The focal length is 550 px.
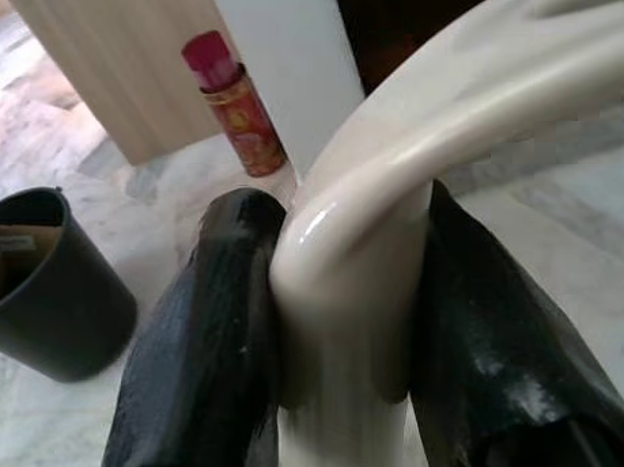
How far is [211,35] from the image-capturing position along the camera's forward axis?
0.934m

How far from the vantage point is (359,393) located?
7.6 centimetres

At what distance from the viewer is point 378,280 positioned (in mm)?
64

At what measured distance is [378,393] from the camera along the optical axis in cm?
7.8

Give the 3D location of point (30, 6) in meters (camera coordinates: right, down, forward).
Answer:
(-0.524, -0.424, 0.980)

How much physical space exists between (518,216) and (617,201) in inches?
5.54

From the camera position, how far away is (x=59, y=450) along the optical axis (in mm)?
843

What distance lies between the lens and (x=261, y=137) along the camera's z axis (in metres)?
1.038

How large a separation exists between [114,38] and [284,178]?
1.423 feet

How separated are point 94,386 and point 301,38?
0.645 meters

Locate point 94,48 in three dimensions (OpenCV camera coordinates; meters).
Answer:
(-0.432, -0.369, 1.058)

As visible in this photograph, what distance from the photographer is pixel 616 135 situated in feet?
2.937

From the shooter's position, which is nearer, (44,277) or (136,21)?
(44,277)

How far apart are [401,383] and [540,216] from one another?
859mm

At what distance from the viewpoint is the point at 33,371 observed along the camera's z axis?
962mm

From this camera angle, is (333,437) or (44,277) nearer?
(333,437)

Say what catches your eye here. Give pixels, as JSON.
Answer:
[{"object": "long-handled dustpan", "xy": [490, 65]}]

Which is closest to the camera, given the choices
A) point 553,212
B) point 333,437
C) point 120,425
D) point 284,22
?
point 120,425
